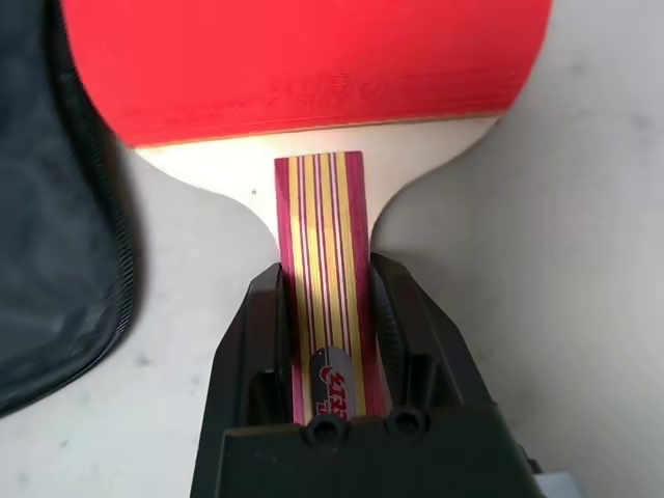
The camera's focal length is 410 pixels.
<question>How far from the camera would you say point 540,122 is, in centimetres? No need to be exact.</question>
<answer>14 centimetres</answer>
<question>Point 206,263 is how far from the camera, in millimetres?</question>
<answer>149 millimetres</answer>
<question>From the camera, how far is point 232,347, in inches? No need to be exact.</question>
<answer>4 inches</answer>
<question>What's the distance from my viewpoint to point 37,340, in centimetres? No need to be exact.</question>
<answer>15 centimetres</answer>
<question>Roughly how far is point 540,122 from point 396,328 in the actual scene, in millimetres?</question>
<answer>101 millimetres</answer>
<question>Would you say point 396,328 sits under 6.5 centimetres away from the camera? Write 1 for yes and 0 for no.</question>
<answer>0</answer>
